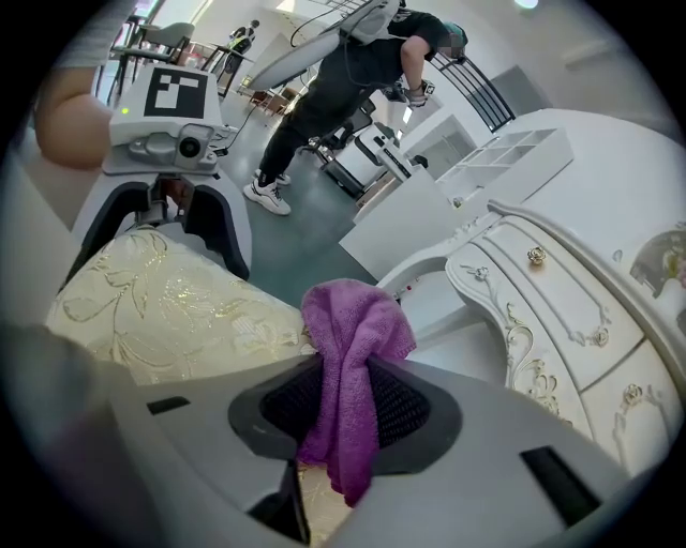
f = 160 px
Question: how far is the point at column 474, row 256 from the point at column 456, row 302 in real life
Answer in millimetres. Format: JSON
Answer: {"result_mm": 518}

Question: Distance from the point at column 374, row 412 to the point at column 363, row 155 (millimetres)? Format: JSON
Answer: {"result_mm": 2544}

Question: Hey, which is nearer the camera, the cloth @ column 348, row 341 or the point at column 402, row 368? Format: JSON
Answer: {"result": "point at column 402, row 368"}

